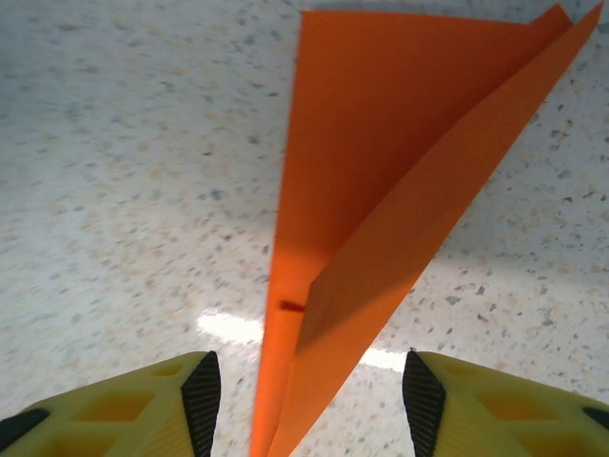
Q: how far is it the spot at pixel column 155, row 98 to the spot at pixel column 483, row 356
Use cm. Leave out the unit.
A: 15.8
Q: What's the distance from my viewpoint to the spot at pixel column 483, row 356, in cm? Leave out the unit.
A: 13.4
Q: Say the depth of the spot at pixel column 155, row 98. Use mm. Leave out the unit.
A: 146
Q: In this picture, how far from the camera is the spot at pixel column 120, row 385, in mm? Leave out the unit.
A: 72
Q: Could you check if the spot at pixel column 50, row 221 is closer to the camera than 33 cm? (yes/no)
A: yes
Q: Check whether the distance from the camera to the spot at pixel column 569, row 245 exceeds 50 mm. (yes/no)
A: yes
